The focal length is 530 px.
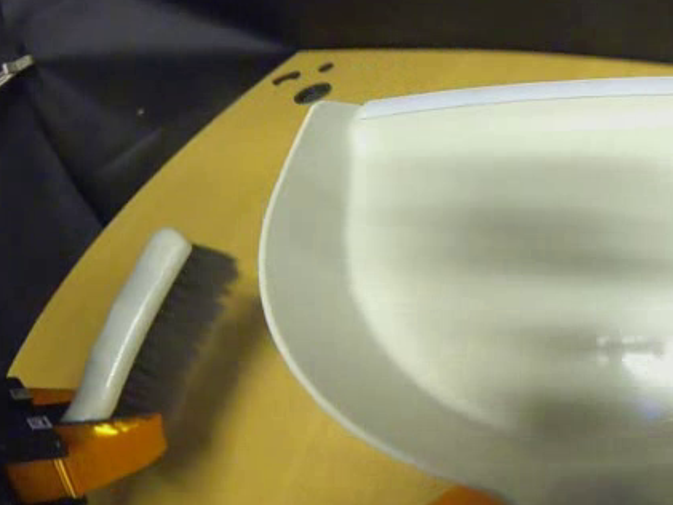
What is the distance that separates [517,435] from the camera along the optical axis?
0.454ft

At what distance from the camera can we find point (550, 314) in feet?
0.49

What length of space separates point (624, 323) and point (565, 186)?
55mm

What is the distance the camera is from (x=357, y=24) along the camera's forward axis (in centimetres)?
63.0

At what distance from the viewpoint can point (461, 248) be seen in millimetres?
170

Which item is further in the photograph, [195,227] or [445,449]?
[195,227]

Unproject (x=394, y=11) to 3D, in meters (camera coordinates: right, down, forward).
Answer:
(0.042, -0.332, 0.577)

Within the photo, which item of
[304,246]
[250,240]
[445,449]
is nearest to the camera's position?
[445,449]

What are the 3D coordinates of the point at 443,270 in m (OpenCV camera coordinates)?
(0.037, 0.007, 0.172)

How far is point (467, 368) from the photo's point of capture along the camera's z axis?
0.16 m

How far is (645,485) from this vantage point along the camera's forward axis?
94 millimetres

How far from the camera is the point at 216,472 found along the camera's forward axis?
318mm

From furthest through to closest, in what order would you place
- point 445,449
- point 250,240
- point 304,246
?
point 250,240 > point 304,246 > point 445,449

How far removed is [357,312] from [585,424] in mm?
86

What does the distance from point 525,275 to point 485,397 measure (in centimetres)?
4.7

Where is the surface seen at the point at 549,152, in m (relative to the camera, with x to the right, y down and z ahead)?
(0.069, -0.038, 0.156)

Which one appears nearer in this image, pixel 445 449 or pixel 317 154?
pixel 445 449

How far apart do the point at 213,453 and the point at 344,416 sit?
244 millimetres

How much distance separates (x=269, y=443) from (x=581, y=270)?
249 mm

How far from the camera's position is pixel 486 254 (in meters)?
0.17

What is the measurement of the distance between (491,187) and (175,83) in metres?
0.68

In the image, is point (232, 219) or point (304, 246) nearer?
point (304, 246)

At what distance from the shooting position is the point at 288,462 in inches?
11.81
